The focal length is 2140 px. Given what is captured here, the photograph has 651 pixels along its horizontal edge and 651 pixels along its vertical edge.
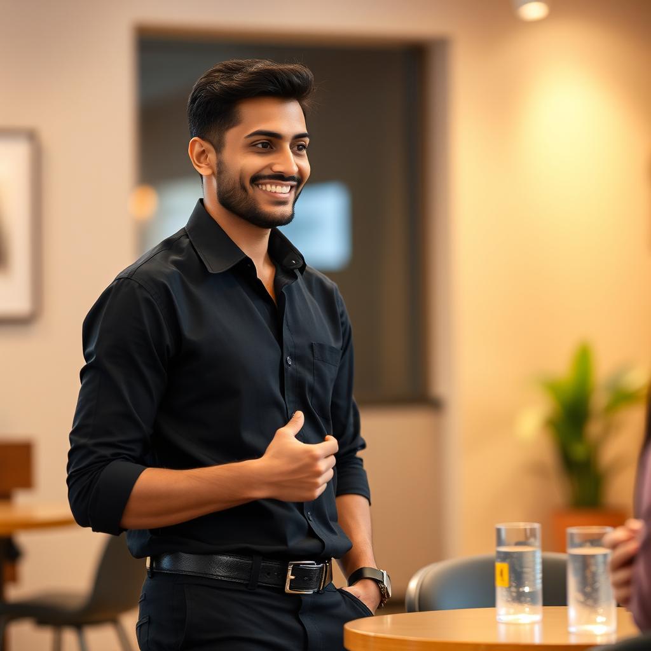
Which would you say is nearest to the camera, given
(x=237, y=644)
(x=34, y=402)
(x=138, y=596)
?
(x=237, y=644)

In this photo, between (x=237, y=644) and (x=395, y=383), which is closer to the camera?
(x=237, y=644)

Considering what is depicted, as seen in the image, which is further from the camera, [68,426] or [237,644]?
[68,426]

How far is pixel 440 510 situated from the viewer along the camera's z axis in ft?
36.7

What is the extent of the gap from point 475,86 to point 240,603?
7.57 m

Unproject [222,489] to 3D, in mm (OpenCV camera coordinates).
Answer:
(-162, 259, 3373)

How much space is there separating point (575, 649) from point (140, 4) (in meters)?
7.26

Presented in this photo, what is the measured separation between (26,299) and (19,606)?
248 centimetres

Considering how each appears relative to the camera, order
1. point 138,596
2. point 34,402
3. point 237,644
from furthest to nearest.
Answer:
point 34,402, point 138,596, point 237,644

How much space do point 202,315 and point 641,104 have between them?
314 inches

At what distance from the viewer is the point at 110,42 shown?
9961 millimetres

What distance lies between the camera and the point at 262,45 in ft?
35.9

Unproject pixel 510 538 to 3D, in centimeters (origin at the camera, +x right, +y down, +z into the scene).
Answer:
(30, 35, 352)

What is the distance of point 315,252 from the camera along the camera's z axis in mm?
11141

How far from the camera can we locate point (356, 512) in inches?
168

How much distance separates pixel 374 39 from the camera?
1084cm

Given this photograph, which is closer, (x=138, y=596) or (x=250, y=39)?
(x=138, y=596)

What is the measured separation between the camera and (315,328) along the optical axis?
4.03 meters

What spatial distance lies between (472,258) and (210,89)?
277 inches

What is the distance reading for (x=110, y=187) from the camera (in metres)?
9.94

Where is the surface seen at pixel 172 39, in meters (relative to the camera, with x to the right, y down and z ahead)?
(-0.76, -1.43, 10.66)

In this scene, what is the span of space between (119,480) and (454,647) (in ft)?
1.92

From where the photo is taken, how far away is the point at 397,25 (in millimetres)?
10664
